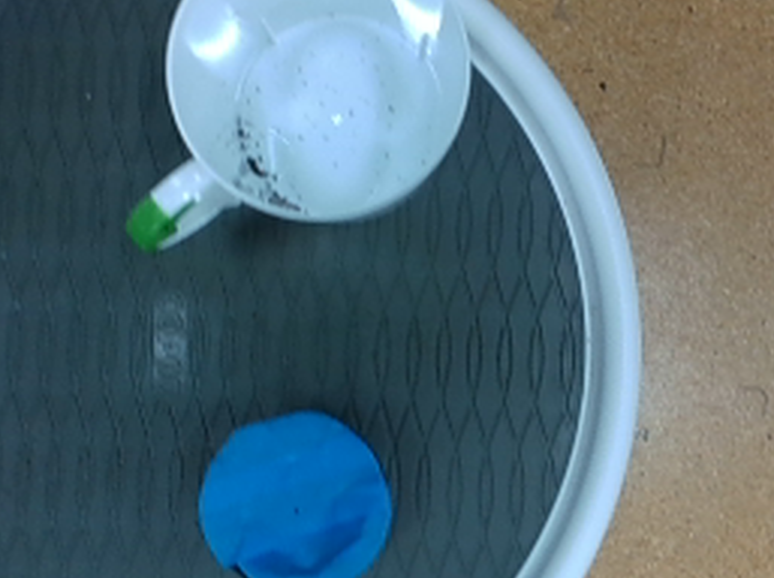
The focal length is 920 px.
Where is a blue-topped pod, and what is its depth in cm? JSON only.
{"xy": [296, 501], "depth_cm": 26.3}
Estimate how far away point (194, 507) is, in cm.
30.1
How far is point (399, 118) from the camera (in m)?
0.29
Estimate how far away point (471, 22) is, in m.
0.29
